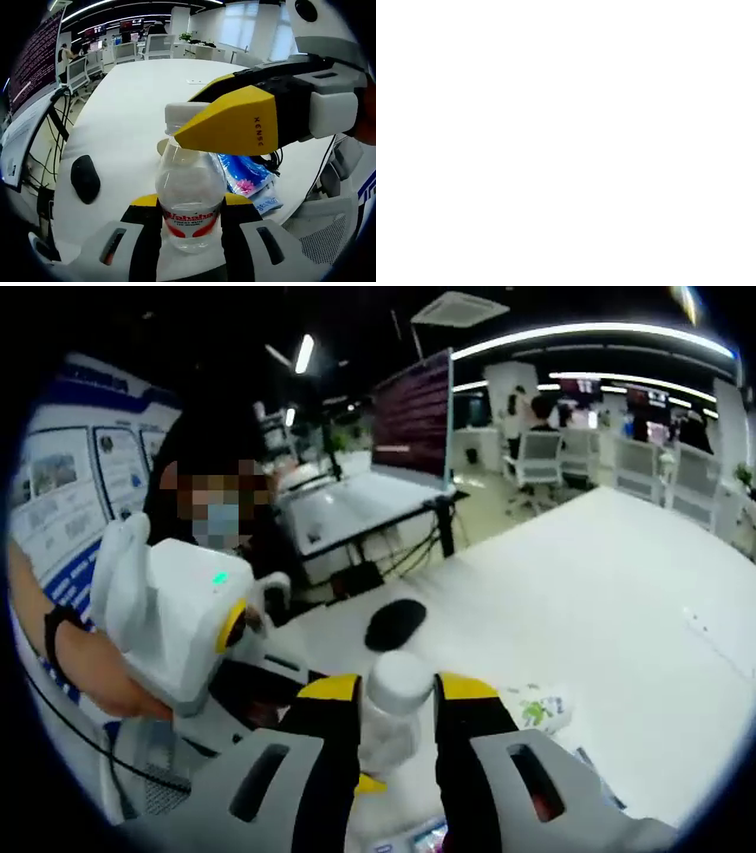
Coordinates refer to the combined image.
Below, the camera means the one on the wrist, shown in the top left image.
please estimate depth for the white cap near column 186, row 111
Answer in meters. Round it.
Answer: 0.07 meters
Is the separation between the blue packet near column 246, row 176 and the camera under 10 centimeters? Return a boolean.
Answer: False
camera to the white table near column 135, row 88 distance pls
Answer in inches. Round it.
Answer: 17 inches
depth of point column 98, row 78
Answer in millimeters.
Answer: 1946 millimeters
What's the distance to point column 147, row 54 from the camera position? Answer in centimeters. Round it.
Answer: 149 centimeters
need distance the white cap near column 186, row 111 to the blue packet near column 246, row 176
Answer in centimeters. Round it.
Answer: 19 centimeters
